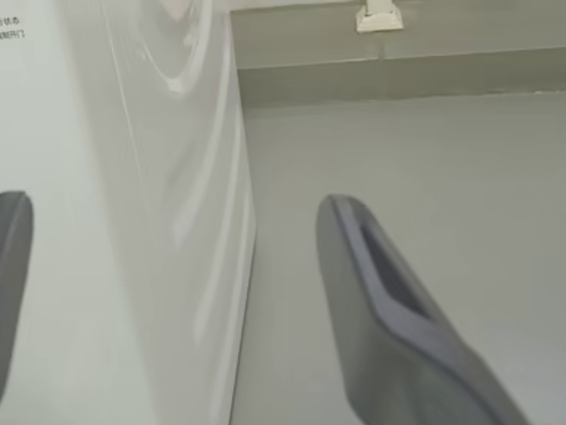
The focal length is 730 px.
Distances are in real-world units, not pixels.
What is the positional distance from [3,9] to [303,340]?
1.798ft

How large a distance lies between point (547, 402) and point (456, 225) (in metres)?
0.262

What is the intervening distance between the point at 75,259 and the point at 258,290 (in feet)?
1.562

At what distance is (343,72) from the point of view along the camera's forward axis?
117.1 cm

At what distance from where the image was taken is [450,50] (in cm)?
114.5

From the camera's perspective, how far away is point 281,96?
120.2 cm

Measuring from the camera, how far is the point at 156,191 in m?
0.439

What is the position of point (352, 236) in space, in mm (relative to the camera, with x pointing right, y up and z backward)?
(9, -3, -102)

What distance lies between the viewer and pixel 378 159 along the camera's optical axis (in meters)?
1.049

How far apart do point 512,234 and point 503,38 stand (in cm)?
40.0

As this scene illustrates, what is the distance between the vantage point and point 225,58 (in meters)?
0.732

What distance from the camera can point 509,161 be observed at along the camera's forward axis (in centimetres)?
101.5

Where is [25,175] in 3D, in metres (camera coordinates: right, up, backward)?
(-0.130, 0.018, -0.349)

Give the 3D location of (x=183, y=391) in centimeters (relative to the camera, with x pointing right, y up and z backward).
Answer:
(-7.0, -12.2, -50.3)

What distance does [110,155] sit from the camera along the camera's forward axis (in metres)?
0.359

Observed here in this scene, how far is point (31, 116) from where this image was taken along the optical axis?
32.9cm
